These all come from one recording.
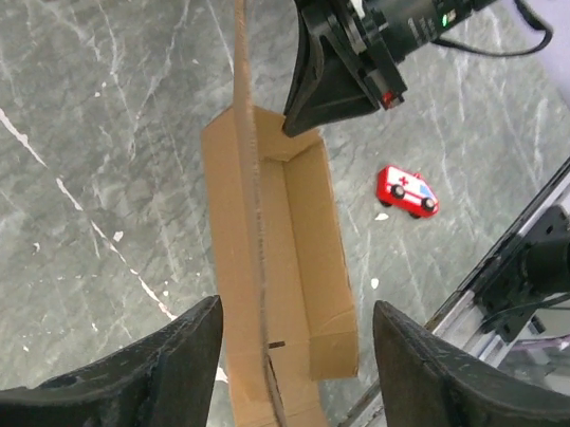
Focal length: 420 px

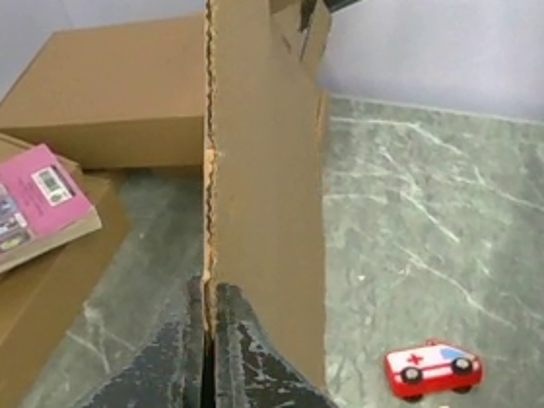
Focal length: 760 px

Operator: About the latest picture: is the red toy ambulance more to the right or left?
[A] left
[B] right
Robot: B
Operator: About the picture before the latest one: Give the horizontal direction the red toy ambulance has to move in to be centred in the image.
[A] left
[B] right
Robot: A
